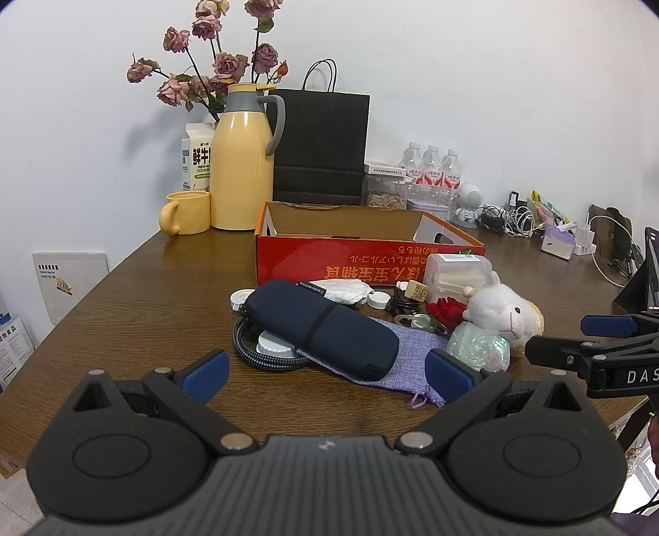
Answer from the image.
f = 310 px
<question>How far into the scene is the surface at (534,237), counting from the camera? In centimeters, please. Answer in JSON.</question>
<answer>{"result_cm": 86.4}</answer>
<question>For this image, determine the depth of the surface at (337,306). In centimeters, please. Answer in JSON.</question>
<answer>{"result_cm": 28.6}</answer>
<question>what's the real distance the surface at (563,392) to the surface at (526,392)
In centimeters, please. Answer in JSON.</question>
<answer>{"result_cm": 1.3}</answer>
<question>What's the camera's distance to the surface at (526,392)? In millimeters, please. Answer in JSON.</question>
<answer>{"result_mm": 78}</answer>
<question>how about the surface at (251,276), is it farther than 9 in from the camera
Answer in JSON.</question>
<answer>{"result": true}</answer>
